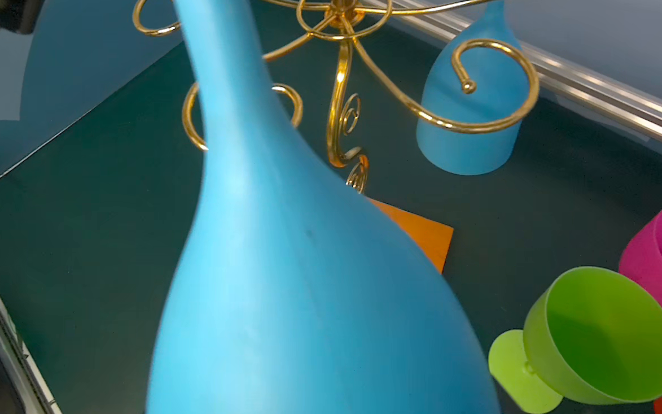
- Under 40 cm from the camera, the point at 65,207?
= no
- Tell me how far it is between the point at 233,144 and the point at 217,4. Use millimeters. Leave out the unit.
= 21
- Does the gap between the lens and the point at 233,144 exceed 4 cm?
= yes
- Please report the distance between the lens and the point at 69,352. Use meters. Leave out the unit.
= 0.466
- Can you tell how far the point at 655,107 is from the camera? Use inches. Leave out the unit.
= 18.4
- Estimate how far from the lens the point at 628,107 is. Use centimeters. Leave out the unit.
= 48.0
